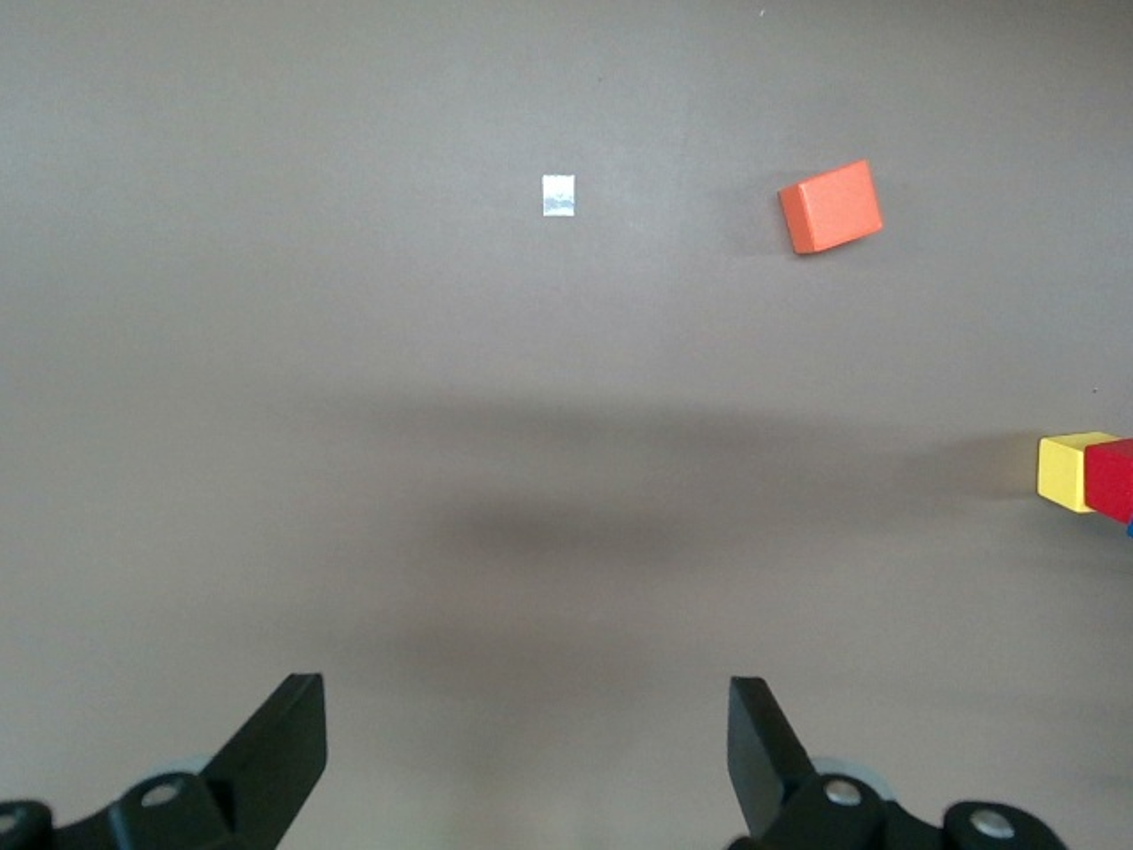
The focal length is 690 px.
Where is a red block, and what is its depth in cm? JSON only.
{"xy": [1107, 459], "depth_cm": 49.3}
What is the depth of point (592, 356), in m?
0.546
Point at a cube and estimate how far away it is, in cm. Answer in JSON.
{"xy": [832, 208], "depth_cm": 47.3}
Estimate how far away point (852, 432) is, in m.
0.558
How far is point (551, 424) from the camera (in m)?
0.558
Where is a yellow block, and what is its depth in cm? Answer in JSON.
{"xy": [1059, 452], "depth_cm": 53.8}
